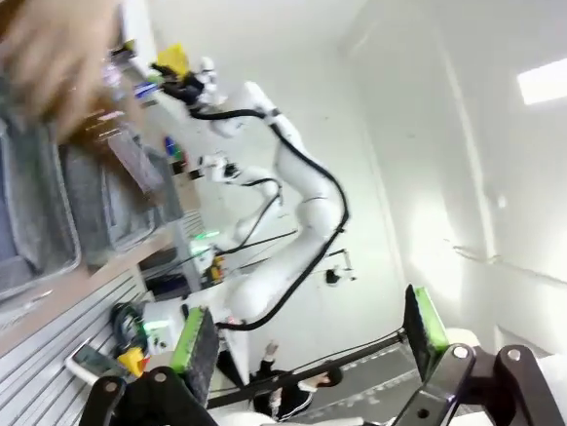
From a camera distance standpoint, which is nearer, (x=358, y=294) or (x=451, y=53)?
(x=451, y=53)

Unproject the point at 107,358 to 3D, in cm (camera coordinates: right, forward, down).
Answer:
(-37.0, 63.3, 30.4)

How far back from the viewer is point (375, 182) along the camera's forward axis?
148.18 inches

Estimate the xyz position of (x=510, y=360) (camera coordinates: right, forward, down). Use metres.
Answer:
(0.064, 0.079, 0.042)

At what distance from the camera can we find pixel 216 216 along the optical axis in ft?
12.082

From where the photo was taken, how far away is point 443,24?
1.974 metres

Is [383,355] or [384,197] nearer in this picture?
[384,197]

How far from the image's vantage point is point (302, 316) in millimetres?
3834

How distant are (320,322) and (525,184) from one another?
9.039 ft

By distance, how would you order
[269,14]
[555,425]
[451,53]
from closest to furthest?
[555,425] < [451,53] < [269,14]

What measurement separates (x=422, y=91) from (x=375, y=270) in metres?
2.108

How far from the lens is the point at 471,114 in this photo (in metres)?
2.045

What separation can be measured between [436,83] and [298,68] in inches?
68.83

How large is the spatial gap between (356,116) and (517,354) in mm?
3834

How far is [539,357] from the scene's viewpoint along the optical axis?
1.823 metres

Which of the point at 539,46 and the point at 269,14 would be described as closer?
the point at 539,46

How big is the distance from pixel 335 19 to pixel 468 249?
2.435 m

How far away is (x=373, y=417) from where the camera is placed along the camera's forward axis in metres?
3.200

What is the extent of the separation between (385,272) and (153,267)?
2630mm

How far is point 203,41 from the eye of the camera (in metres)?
3.096

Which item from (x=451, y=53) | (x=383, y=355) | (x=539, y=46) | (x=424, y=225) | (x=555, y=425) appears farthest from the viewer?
(x=383, y=355)

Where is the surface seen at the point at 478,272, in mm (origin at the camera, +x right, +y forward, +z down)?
(1511, 2417, 462)

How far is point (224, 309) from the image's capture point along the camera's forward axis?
3.383 feet
